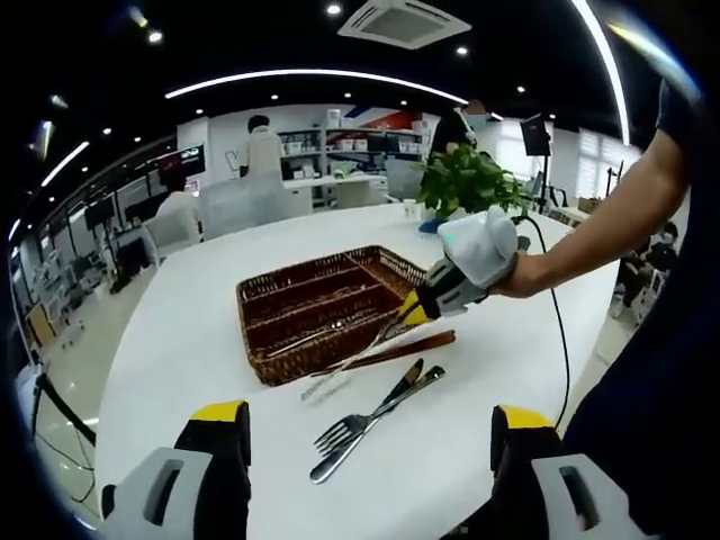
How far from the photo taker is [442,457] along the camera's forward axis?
0.207 metres

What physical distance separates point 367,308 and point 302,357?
0.564 feet

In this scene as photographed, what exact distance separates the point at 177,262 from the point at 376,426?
0.931 meters

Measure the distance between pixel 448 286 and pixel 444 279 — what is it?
0.037 ft

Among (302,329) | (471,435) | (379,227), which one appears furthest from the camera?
(379,227)

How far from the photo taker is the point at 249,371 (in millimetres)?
311

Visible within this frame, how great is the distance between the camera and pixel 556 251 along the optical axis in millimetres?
223

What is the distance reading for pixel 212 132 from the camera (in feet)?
9.085

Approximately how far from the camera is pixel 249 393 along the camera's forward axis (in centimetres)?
27.9

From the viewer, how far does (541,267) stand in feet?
0.752

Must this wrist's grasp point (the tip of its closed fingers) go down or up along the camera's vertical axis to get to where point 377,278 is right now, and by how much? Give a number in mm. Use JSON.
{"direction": "up", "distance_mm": 71}

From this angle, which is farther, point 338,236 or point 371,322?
point 338,236

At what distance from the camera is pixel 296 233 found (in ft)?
2.801

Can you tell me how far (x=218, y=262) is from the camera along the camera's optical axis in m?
0.664

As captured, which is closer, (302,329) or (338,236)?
(302,329)

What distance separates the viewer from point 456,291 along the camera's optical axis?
284 millimetres

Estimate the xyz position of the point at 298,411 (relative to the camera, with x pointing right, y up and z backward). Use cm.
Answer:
(-9.3, -15.3, -26.3)

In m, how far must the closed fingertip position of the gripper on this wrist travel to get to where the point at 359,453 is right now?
0.160

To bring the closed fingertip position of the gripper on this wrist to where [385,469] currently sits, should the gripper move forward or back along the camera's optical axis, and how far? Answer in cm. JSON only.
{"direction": "forward", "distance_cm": 7.5}

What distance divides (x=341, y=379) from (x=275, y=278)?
0.284 m

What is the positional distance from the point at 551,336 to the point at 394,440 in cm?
34.3

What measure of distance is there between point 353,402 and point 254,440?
0.138m

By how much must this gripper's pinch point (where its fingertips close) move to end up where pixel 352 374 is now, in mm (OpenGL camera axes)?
(-25, -68, -193)

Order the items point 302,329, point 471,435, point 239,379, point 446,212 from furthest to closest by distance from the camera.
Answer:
point 446,212 > point 302,329 > point 239,379 > point 471,435

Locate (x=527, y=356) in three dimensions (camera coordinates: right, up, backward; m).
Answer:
(0.253, -0.109, -0.320)

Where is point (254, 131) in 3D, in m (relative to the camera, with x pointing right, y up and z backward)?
(-1.067, 1.437, -1.616)

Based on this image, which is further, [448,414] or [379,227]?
[379,227]
